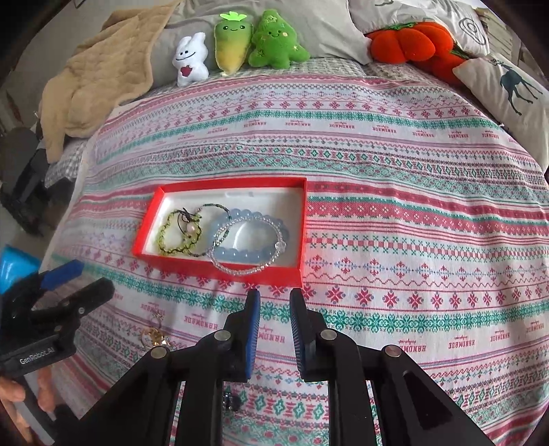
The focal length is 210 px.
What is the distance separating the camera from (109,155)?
16.05 inches

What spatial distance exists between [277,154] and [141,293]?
260 mm

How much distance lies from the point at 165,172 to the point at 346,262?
29.7 centimetres

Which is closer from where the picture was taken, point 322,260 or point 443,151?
point 322,260

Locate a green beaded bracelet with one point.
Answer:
(172, 237)

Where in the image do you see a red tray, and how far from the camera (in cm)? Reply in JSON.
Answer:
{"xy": [149, 225], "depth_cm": 21.8}

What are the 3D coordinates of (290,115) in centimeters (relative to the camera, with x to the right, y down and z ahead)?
(2.6, -21.2, 31.3)

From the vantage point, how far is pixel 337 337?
0.07m

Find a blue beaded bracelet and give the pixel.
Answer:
(237, 256)

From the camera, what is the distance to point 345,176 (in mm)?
244

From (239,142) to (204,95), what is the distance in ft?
0.65

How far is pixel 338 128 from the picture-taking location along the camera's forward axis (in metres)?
0.29

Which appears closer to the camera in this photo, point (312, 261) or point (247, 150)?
point (312, 261)

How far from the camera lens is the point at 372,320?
17.5 cm

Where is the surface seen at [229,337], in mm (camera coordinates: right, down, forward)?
(-18, 38, 76)

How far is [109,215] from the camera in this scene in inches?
11.26

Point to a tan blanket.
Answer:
[89, 82]

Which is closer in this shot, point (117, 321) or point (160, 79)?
point (117, 321)

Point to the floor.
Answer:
(11, 222)

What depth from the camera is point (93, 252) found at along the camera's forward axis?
24.7 centimetres

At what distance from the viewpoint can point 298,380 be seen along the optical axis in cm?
16.4

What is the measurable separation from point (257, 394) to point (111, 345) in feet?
0.68
